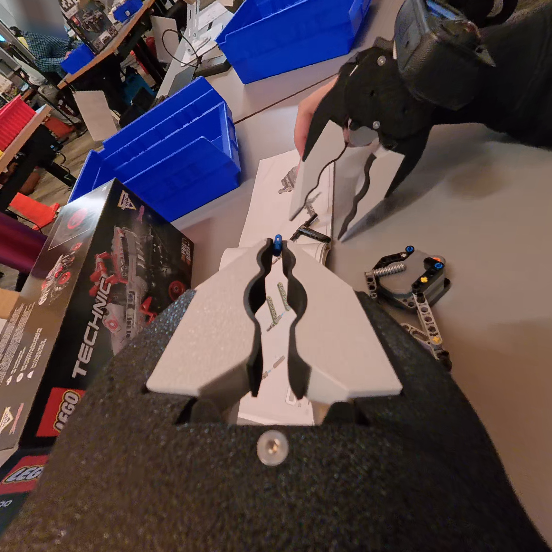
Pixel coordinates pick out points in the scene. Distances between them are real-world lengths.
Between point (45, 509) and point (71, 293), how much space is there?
0.22 meters

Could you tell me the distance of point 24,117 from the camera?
1.53 m

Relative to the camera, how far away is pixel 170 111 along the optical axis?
0.49 meters

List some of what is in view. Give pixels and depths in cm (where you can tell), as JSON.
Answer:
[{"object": "larger blue bin", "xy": [296, 17], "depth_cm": 45.9}, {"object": "dark Lego set box", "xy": [100, 295], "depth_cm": 23.7}, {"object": "open instruction booklet", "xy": [269, 214], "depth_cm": 36.6}, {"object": "small blue pin", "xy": [277, 242]}, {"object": "grey table", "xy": [484, 261], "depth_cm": 22.7}]

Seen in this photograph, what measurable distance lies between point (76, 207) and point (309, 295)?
336 mm

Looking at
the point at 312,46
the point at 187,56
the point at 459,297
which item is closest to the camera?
the point at 459,297

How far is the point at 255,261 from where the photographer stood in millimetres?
114

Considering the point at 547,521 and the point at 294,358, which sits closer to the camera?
the point at 294,358

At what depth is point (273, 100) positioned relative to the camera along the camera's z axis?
0.52m

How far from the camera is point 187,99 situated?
1.571 ft

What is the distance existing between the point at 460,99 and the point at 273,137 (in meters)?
0.37

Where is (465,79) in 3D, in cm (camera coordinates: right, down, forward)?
(9.6, -10.0, 13.0)

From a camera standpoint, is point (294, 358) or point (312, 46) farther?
point (312, 46)

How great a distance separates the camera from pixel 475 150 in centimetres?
27.9

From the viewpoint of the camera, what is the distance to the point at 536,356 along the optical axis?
0.19 metres

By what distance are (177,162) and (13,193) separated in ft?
5.54

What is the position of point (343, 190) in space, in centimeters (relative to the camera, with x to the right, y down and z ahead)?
(8.7, -11.0, 33.1)

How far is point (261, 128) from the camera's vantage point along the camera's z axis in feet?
1.60
